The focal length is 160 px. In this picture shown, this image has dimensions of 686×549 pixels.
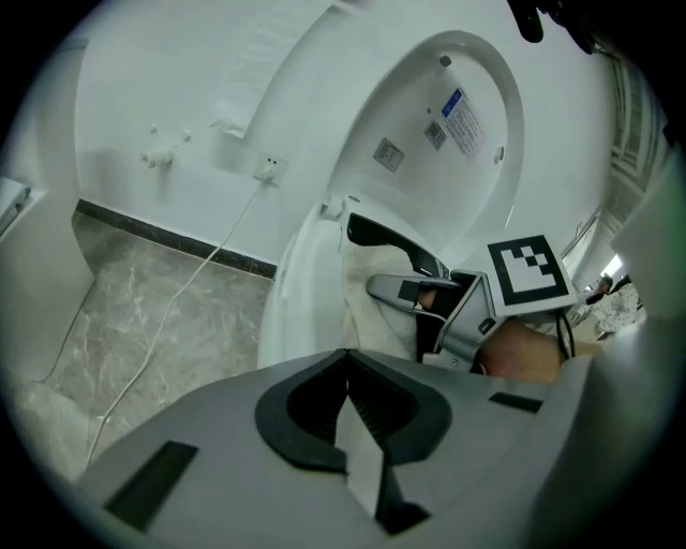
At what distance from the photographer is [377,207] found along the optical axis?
27.2cm

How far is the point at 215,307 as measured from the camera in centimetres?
47.0

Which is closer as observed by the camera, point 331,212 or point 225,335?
point 331,212

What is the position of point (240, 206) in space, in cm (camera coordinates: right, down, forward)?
(-32.8, -21.4, 44.1)

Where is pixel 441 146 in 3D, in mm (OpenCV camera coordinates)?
(181, -238, 228)

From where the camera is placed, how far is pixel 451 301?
118mm

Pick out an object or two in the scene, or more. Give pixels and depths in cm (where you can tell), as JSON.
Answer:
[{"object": "cloth", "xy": [376, 311], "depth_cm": 17.0}, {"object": "lid", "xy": [449, 118]}]

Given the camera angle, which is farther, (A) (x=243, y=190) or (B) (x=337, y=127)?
(A) (x=243, y=190)

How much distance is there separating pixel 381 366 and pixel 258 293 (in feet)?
2.051

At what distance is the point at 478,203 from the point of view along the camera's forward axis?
0.324m

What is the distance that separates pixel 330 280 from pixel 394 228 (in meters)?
0.147

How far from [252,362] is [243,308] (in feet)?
0.649

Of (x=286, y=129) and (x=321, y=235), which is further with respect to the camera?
(x=286, y=129)

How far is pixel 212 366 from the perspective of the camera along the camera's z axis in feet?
1.175

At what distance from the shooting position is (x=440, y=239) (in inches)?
14.50

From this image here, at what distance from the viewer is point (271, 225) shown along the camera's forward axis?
50.4 cm

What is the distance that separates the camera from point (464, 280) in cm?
11.0

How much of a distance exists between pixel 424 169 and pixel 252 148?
1.395 ft
